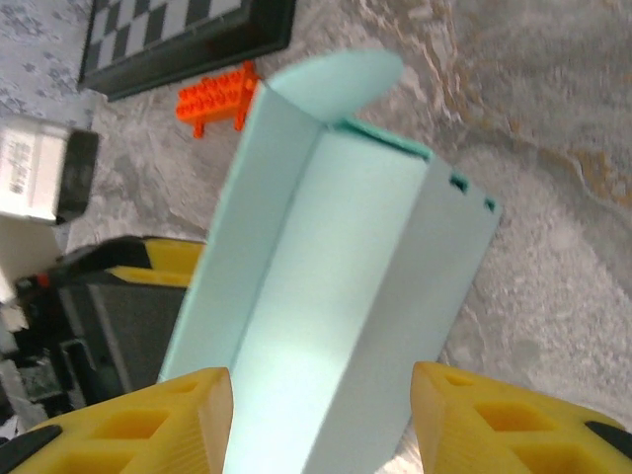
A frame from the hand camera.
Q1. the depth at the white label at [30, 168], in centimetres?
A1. 15.2

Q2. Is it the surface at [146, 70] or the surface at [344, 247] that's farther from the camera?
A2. surface at [146, 70]

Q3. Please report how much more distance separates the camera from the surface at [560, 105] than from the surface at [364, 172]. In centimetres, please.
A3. 5.9

